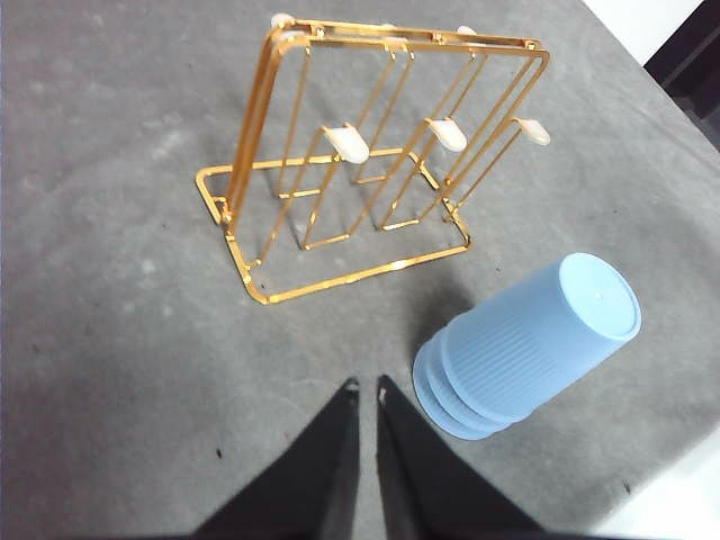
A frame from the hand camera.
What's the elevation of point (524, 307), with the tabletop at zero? 13.8 centimeters
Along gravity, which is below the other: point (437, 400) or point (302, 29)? Point (437, 400)
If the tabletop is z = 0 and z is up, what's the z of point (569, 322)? 15.8 centimeters
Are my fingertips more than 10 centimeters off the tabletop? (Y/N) Y
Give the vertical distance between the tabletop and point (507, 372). 10.1 centimeters
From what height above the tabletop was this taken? 32.9 centimeters
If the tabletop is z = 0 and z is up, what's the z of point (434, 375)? 3.1 centimeters
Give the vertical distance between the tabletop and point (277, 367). 0.0 centimeters
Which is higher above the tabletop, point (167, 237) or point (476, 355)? Point (476, 355)
